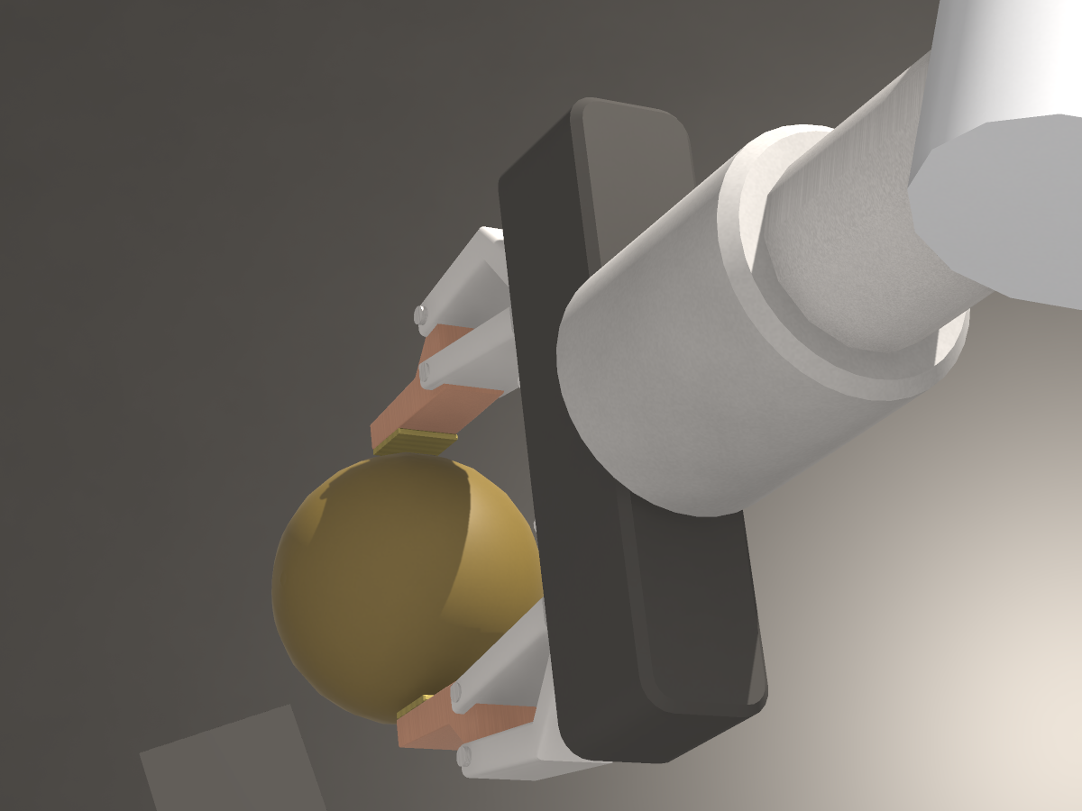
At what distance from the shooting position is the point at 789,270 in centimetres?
51.4

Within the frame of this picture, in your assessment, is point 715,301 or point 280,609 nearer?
point 715,301

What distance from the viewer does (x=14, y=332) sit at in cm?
198.3

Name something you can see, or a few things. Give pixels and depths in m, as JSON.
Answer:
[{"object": "ball", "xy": [400, 580], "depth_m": 0.648}]

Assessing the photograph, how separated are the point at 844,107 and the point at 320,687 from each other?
1468mm

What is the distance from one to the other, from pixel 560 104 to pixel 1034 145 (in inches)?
64.93

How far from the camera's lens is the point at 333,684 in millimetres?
662

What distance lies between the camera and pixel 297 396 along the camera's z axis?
1954 millimetres

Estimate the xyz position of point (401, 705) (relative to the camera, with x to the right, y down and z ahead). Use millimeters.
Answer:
(-33, 71, 661)

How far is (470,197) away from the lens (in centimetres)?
204.1

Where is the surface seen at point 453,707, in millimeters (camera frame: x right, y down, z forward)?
(-20, 69, 630)

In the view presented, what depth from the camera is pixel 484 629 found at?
65.5 centimetres

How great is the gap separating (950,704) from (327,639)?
4.016 feet

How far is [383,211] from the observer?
203.5 cm

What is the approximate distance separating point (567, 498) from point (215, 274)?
1.447m

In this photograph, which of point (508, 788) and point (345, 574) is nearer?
point (345, 574)

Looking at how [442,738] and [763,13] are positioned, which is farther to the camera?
[763,13]

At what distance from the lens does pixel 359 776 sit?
1805mm
